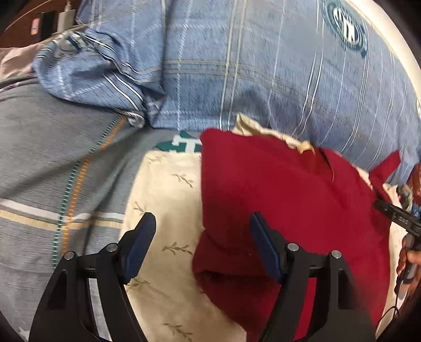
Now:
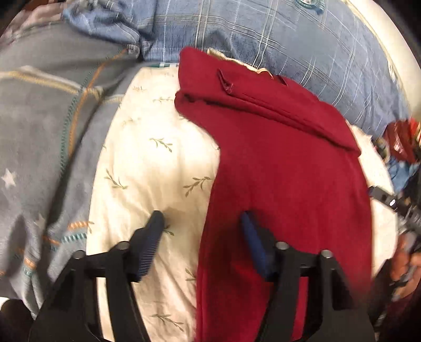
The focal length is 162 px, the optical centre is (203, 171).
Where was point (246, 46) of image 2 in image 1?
[288, 111]
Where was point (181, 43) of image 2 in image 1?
[202, 104]
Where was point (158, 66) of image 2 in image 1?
[171, 145]
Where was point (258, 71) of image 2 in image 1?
[300, 149]
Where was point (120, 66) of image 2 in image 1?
[115, 152]
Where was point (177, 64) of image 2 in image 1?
[196, 143]
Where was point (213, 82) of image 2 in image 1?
hidden
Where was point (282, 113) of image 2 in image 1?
hidden
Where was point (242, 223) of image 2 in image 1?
on the gripper
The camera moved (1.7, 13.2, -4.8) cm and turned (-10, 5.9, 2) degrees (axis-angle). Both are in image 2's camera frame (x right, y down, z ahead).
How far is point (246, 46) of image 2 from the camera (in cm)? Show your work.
Same point in image 1: (288, 111)
Lens distortion: too large to triangulate
Estimated depth: about 26.7 cm
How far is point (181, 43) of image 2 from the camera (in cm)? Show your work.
Same point in image 1: (202, 104)
Lens distortion: too large to triangulate
Estimated depth: about 26.5 cm
